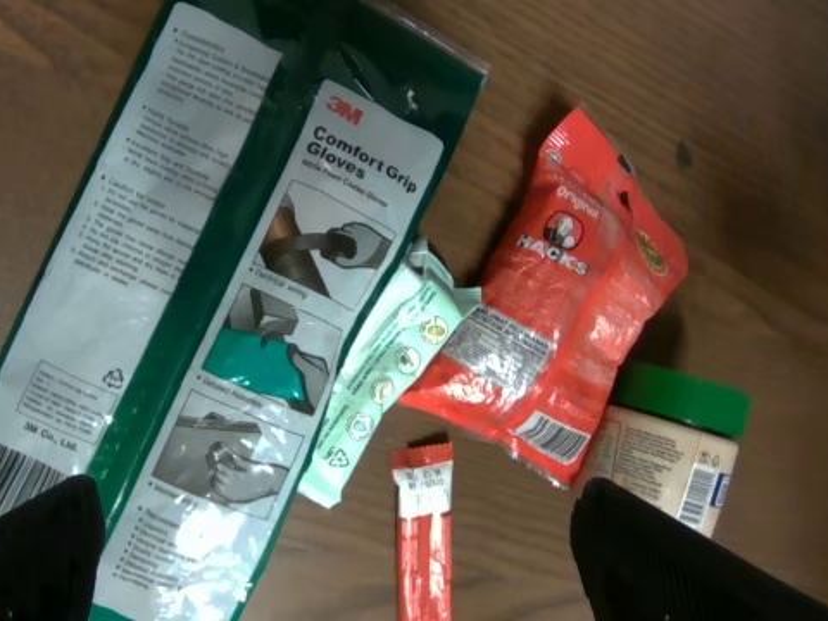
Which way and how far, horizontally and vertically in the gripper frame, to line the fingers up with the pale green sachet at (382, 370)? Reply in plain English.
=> In gripper coordinates, pointing the fingers straight at the pale green sachet at (382, 370) calls for a shift of 23 mm right and 64 mm down.
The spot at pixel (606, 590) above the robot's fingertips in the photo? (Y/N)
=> N.
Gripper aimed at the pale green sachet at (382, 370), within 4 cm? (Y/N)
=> N
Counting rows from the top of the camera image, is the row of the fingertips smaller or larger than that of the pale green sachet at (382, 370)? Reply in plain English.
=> The row number is larger for the fingertips.
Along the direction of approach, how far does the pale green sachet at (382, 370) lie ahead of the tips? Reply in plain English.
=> Measured along the approach axis, the fingertips are short of the pale green sachet at (382, 370) by 146 mm.
